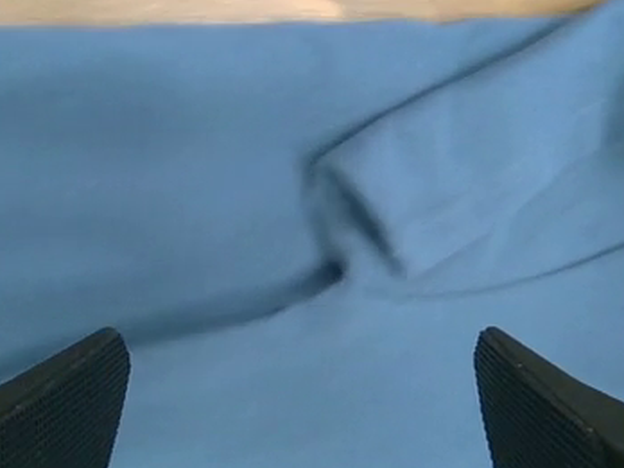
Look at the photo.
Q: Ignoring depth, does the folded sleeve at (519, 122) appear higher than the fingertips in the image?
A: yes
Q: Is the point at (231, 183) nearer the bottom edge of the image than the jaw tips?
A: no
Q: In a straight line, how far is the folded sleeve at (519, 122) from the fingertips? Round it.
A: 18cm
